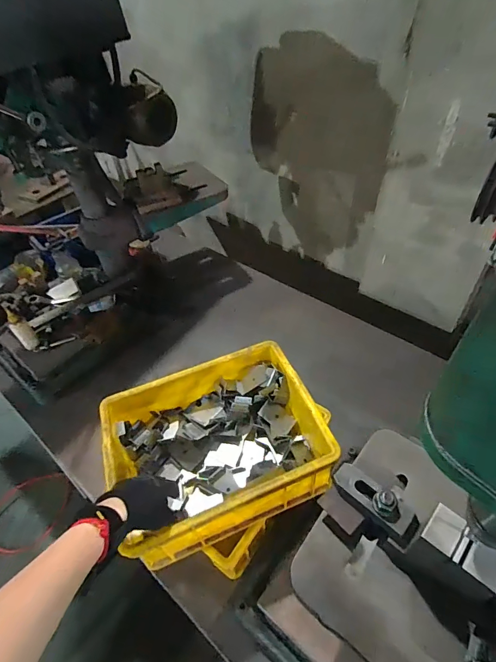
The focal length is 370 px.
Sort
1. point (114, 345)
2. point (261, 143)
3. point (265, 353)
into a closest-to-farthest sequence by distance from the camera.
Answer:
point (265, 353) → point (114, 345) → point (261, 143)

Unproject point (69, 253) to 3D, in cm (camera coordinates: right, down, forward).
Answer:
(-53.5, -23.1, 112.5)

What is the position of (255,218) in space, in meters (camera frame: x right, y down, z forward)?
(0.033, -0.477, 1.593)

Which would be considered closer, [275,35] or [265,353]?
[265,353]

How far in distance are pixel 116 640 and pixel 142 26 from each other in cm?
210.0

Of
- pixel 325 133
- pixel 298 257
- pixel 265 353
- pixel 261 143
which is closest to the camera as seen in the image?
pixel 265 353

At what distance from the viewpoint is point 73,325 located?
3.404 ft

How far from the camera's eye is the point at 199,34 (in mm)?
1268

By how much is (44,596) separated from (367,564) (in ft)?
1.099

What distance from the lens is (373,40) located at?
0.959 metres

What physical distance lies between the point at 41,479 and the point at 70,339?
0.746 meters

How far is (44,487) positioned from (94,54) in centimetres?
133.8

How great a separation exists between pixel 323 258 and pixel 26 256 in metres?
1.062

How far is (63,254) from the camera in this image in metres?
1.115

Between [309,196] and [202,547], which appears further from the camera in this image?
[309,196]

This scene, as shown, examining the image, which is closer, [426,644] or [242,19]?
[426,644]

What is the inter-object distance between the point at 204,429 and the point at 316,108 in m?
1.043

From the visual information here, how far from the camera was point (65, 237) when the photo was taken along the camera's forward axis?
3.578ft

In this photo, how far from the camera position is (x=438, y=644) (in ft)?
1.235

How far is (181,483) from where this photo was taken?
2.152 feet

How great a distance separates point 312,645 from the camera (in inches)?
21.42

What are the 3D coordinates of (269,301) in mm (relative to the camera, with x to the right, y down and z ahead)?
(57, -79, 1005)

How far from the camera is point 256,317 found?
3.285ft
